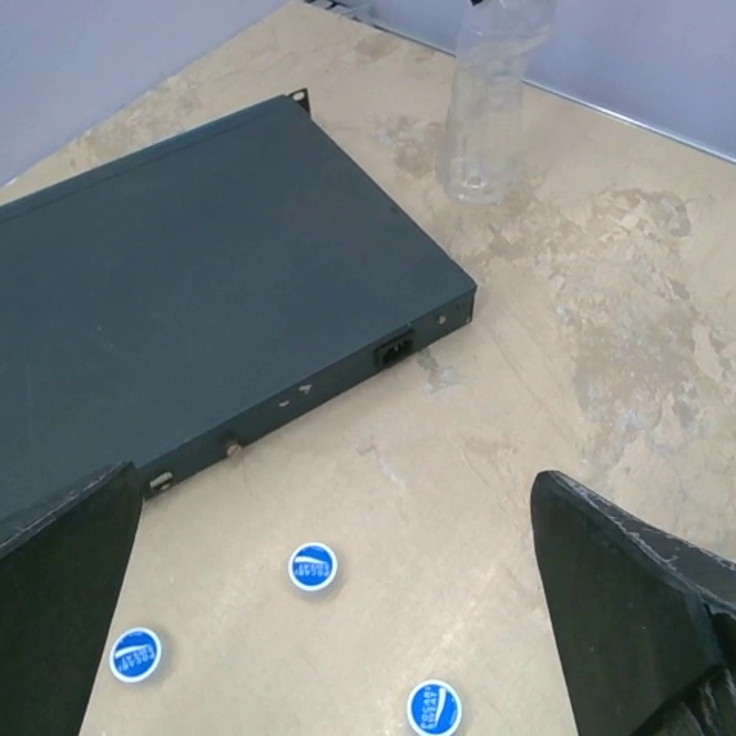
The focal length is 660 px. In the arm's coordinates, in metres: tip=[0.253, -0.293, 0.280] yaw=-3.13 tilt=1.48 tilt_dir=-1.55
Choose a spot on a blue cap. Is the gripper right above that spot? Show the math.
Blue cap: pixel (431, 704)
Spot straight below the gripper: (377, 704)
Gap right in the picture: about 0.029 m
Gap up in the picture: about -0.002 m
Picture right, in the arm's axes = (cos(yaw), sin(yaw)) = (cos(-3.13), sin(-3.13)) = (-1.000, -0.012)
Picture up, in the arm's axes = (-sin(yaw), cos(yaw)) = (0.012, -1.000)
Move = gap right * picture right + gap up * picture up = 0.029 * (-1.000, -0.012) + (-0.002) * (0.012, -1.000) = (-0.029, 0.002) m
New position = tip + move = (0.253, -0.293) + (-0.029, 0.002) = (0.224, -0.291) m
Distance to move = sqrt((-0.029)^2 + 0.002^2) = 0.029 m
Lined up (within 0.02 m)? 0.029 >= 0.02, so no
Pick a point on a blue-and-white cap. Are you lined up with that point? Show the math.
Blue-and-white cap: pixel (315, 563)
Spot straight below the gripper: (377, 704)
Gap right in the picture: about -0.036 m
Gap up in the picture: about 0.073 m
Picture right, in the arm's axes = (cos(yaw), sin(yaw)) = (cos(-3.13), sin(-3.13)) = (-1.000, -0.012)
Picture up, in the arm's axes = (-sin(yaw), cos(yaw)) = (0.012, -1.000)
Move = gap right * picture right + gap up * picture up = -0.036 * (-1.000, -0.012) + 0.073 * (0.012, -1.000) = (0.037, -0.073) m
New position = tip + move = (0.253, -0.293) + (0.037, -0.073) = (0.290, -0.366) m
Distance to move = sqrt(0.037^2 + (-0.073)^2) = 0.082 m
Lined up (within 0.02 m)? 0.082 >= 0.02, so no
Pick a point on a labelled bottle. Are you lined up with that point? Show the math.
Labelled bottle: pixel (485, 126)
Spot straight below the gripper: (377, 704)
Gap right in the picture: about 0.092 m
Gap up in the picture: about 0.392 m
Picture right, in the arm's axes = (cos(yaw), sin(yaw)) = (cos(-3.13), sin(-3.13)) = (-1.000, -0.012)
Picture up, in the arm's axes = (-sin(yaw), cos(yaw)) = (0.012, -1.000)
Move = gap right * picture right + gap up * picture up = 0.092 * (-1.000, -0.012) + 0.392 * (0.012, -1.000) = (-0.087, -0.393) m
New position = tip + move = (0.253, -0.293) + (-0.087, -0.393) = (0.166, -0.686) m
Distance to move = sqrt((-0.087)^2 + (-0.393)^2) = 0.403 m
Lined up (within 0.02 m)? 0.403 >= 0.02, so no
